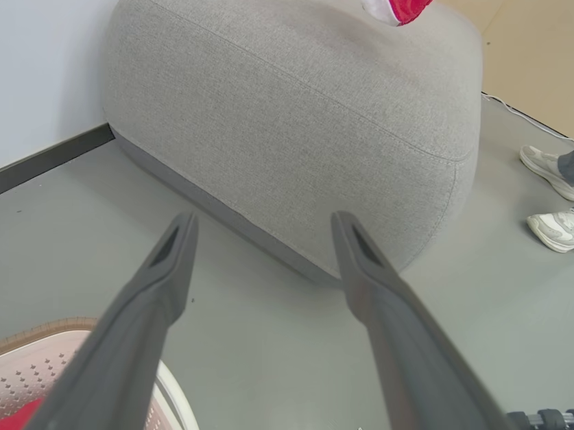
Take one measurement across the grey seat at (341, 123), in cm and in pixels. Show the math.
Actual size ≈ 55.4 cm
Opposite edges: (104, 113), (479, 129)
Size in the image = √((479 - 104)² + (129 - 113)²) = 375 px
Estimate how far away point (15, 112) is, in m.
0.484
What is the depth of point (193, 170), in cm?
50.3
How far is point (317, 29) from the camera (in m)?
0.436
